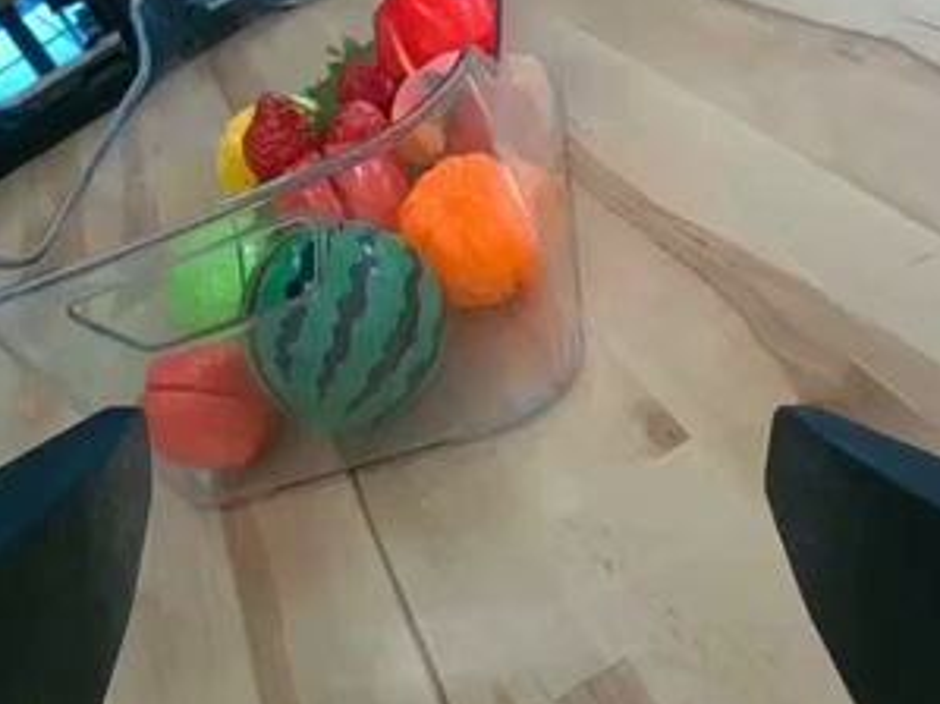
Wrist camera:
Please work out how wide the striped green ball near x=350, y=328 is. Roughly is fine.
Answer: That'd be about 0.05 meters.
